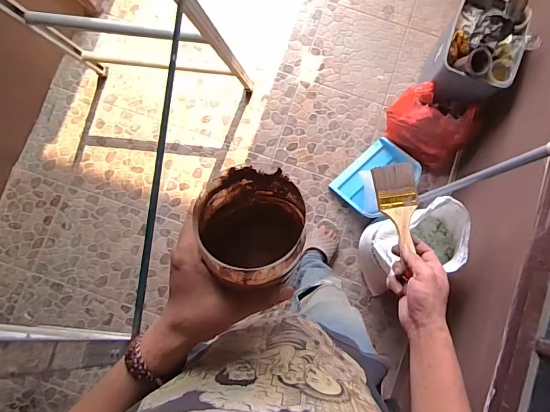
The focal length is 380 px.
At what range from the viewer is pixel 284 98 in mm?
1520

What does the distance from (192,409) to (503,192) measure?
3.374ft

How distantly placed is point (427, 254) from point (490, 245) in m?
0.624

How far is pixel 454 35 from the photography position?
3.778 feet

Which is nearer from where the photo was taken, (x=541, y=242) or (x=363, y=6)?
(x=541, y=242)

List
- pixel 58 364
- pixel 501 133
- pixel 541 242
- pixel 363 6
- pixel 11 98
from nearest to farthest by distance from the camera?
pixel 58 364, pixel 541 242, pixel 501 133, pixel 11 98, pixel 363 6

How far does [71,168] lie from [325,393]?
154.1 cm

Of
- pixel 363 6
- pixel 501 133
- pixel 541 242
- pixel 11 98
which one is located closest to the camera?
pixel 541 242

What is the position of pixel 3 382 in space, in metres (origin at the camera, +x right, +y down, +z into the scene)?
(-1.078, 0.702, 1.521)

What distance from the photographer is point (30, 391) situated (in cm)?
150.3

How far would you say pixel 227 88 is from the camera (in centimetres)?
151.7

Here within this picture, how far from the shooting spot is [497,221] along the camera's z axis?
1024 mm

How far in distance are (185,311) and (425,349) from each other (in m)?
0.307

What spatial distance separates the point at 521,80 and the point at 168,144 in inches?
48.54

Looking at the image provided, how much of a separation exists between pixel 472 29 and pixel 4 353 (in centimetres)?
139.8

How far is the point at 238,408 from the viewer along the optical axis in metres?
0.279

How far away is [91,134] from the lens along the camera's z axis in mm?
1538

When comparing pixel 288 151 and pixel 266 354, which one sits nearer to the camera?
pixel 266 354

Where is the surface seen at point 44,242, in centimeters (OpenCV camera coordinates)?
(-90.1, 14.6, 150.3)

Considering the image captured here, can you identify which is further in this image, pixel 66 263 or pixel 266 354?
pixel 66 263

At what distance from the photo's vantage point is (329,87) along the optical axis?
1522mm

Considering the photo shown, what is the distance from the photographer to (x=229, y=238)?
0.368 m

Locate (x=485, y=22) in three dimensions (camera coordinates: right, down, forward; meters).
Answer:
(0.639, -0.555, 1.139)
